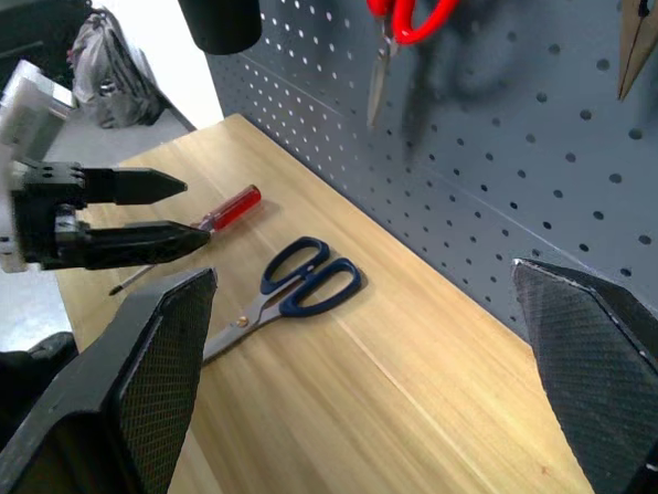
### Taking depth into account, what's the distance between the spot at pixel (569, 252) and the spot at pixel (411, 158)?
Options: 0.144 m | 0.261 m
0.144 m

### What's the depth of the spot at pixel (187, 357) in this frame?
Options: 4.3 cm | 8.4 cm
8.4 cm

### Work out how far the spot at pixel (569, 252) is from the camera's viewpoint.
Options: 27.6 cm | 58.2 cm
27.6 cm

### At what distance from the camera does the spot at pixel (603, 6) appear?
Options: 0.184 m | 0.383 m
0.184 m

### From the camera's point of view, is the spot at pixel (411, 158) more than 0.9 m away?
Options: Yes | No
No

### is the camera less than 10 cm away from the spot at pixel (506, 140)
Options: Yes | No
No

